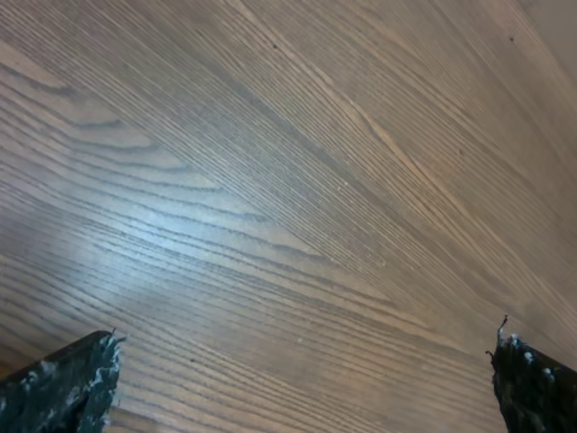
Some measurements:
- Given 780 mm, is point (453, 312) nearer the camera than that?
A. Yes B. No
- A. Yes
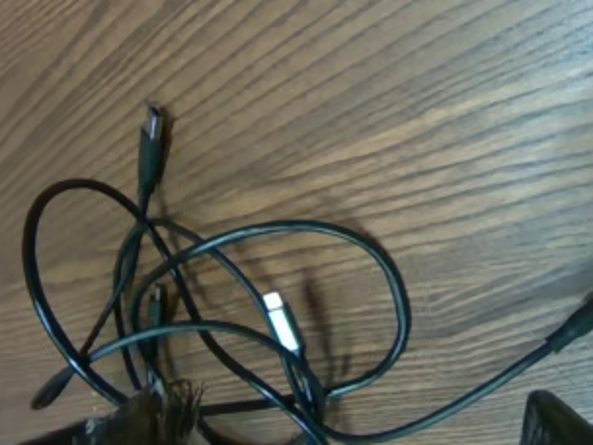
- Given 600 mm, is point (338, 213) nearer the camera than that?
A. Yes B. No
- A. Yes
